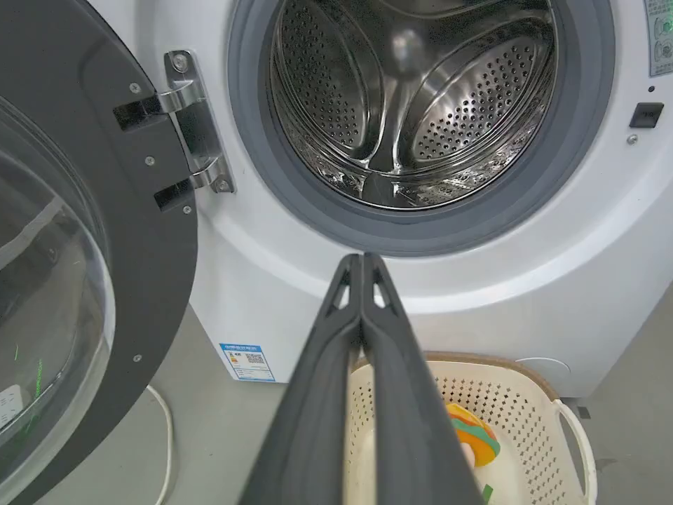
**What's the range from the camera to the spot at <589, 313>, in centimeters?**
39.6 cm.

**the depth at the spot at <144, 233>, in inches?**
12.6 in.

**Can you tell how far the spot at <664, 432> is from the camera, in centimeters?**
48.5 cm.

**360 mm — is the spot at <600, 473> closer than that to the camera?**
Nope.

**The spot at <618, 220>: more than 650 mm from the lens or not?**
Nope.

